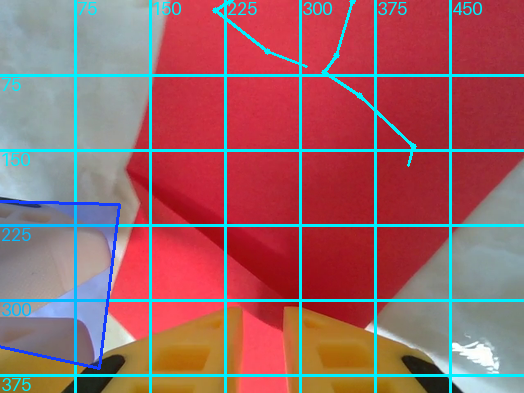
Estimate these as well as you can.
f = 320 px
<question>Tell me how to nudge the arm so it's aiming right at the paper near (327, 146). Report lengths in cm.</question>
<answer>1.8 right, 4.7 up</answer>
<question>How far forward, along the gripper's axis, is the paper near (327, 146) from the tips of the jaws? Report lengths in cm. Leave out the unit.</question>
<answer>1.9</answer>
